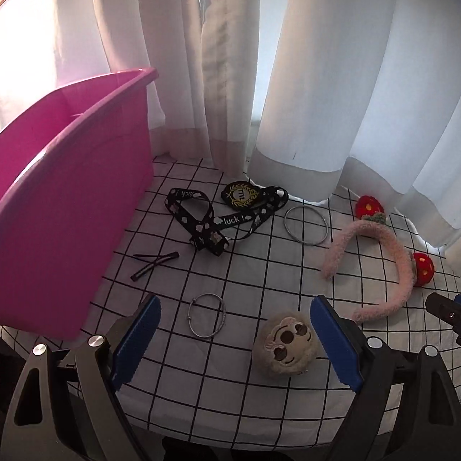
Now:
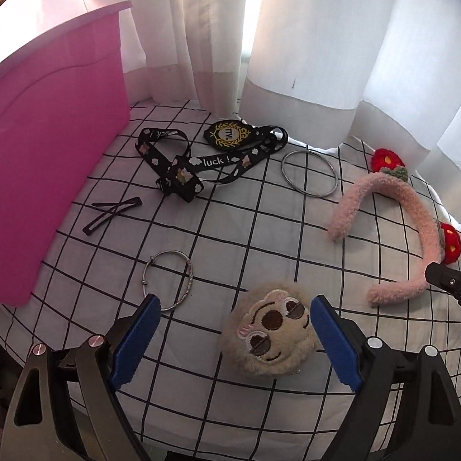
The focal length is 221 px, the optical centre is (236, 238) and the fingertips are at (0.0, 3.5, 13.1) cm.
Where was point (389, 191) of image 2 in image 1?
[370, 233]
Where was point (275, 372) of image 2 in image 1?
[291, 370]
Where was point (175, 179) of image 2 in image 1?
[209, 239]
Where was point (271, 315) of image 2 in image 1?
[285, 333]
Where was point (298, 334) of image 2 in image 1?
[304, 345]
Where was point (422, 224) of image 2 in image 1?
[397, 256]
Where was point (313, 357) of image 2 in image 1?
[315, 362]
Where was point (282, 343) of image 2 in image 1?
[294, 351]
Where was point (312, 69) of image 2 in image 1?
[309, 144]
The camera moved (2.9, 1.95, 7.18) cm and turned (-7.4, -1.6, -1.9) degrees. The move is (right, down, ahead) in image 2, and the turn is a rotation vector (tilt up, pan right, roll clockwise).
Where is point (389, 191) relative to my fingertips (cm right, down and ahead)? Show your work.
In image 1: (370, 233)
Lens distortion: too large to triangulate
Depth by eye: about 22.5 cm
Right of the camera: about 19.4 cm
Down from the camera: about -5.9 cm
Offset = (right, down, depth) - fingertips = (19.4, -5.9, 22.5) - (0.0, 3.5, 13.1) = (19.4, -9.4, 9.4) cm
Between the fingers? no
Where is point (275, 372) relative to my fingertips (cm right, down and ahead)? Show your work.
In image 1: (291, 370)
Lens distortion: too large to triangulate
Depth by eye: about 11.9 cm
Right of the camera: about 2.4 cm
Down from the camera: about 8.4 cm
Offset = (right, down, depth) - fingertips = (2.4, 8.4, 11.9) - (0.0, 3.5, 13.1) = (2.4, 4.9, -1.2) cm
Between the fingers? no
